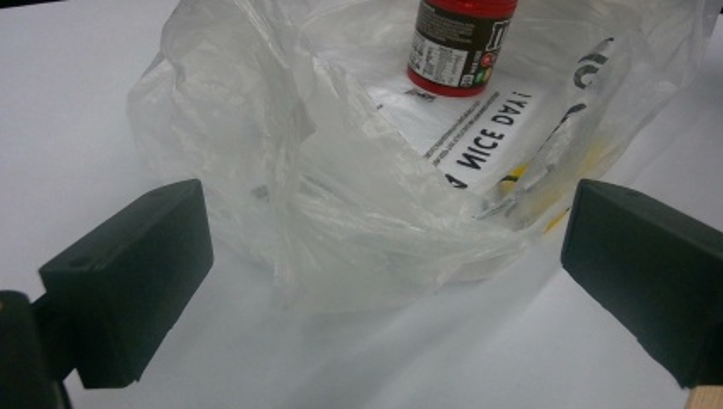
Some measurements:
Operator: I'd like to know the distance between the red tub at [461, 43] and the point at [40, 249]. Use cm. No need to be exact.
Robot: roughly 26 centimetres
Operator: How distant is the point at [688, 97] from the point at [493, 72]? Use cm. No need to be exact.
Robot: roughly 17 centimetres
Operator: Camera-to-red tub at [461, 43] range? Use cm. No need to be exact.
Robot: roughly 25 centimetres
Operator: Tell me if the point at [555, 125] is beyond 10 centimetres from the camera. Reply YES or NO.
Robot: YES
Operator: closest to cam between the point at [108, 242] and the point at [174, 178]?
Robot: the point at [108, 242]
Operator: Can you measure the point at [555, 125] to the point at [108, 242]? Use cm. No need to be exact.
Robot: roughly 27 centimetres
